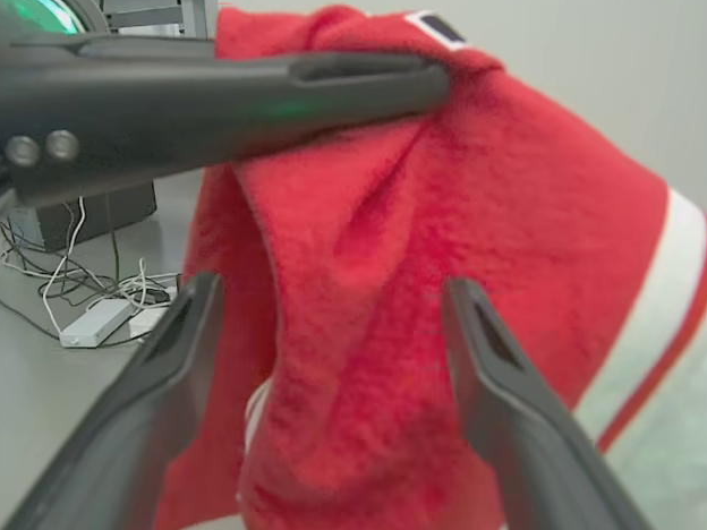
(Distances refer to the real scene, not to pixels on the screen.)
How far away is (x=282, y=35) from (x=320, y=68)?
0.014 meters

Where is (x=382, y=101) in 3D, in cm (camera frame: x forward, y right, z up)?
(9.6, 0.5, 2.8)

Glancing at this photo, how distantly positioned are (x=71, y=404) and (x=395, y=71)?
1.121 m

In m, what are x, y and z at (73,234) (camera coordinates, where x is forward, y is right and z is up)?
(1.855, -0.961, 0.102)

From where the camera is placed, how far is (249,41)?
0.100 m

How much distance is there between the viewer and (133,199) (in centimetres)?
211.9

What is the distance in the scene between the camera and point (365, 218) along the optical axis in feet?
0.332

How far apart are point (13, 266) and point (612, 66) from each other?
1780 millimetres

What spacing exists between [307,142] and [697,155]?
1.938ft

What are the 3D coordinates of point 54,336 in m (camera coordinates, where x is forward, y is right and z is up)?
(1.278, -0.706, -0.170)

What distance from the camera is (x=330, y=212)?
9.3 cm

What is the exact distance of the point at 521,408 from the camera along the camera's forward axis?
76 millimetres

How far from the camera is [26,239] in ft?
5.959

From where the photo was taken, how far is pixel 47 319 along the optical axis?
53.90 inches

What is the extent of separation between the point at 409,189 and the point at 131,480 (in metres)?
0.066

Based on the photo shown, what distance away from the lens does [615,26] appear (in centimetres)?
56.0

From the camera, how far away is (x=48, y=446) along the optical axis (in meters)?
0.920
